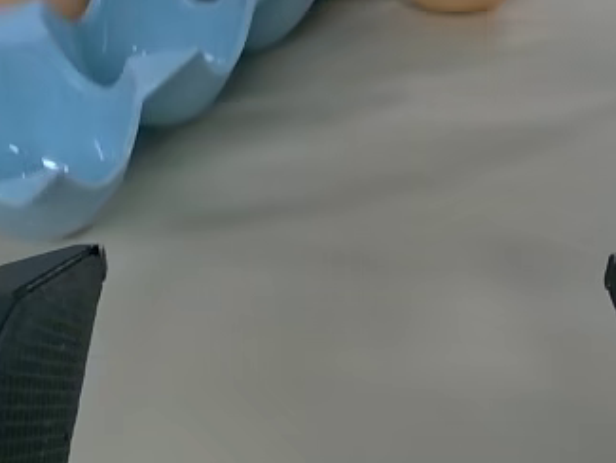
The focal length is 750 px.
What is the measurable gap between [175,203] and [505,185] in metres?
0.086

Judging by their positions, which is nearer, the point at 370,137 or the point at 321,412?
the point at 321,412

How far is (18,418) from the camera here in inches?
2.85

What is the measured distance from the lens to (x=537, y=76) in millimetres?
236

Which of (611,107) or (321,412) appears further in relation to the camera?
(611,107)

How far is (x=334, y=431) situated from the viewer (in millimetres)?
138

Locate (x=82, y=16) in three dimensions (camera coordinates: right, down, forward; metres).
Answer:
(-0.060, -0.058, 0.200)

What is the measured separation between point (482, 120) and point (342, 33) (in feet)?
0.227

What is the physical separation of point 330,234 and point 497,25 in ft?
0.414

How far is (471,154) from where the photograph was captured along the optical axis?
20.5 centimetres

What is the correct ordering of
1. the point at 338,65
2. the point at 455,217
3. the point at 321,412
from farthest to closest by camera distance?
the point at 338,65
the point at 455,217
the point at 321,412

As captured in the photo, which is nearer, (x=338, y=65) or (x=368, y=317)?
(x=368, y=317)

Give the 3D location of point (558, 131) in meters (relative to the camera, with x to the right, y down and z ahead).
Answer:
(0.071, -0.028, 0.212)

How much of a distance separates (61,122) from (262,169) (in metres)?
0.055

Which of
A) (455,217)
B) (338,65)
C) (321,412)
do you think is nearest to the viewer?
(321,412)

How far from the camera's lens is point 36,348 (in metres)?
0.078

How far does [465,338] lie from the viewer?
0.501 feet

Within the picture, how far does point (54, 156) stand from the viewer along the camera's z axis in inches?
7.06

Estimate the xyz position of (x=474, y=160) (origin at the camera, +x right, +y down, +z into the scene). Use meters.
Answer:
(0.045, -0.019, 0.203)

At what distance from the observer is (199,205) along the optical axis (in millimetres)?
195

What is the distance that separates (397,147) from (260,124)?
0.136 feet

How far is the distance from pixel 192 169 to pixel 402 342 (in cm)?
8.4

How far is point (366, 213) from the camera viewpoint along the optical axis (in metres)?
0.188
